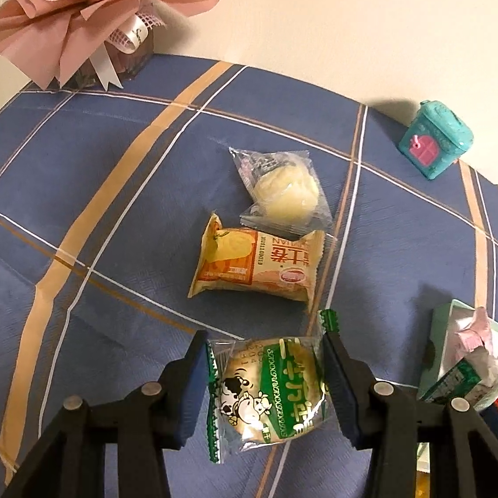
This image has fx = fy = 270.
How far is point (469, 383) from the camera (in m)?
0.103
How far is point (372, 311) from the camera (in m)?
0.224
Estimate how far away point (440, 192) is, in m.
0.302
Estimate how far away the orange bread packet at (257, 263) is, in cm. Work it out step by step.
Physical span: about 8.5 cm
Edge pixels: (200, 254), (316, 274)
Apparent span = sqrt((316 - 200)^2 + (274 - 254)^2) = 118 px
Depth = focal length * physical span / apparent span = 270 * 8.5 / 118 = 19.4 cm
